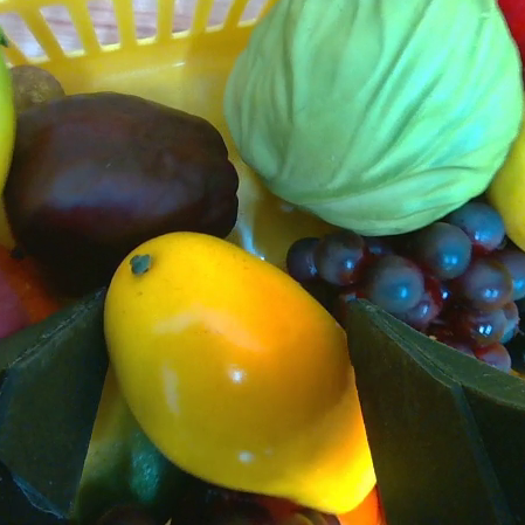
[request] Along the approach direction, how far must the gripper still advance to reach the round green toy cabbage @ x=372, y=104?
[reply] Around 3.4 centimeters
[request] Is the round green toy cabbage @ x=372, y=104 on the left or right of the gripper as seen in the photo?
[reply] Right
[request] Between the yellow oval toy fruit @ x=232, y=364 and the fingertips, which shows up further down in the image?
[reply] The yellow oval toy fruit @ x=232, y=364
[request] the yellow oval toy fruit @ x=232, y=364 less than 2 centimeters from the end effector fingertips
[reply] No
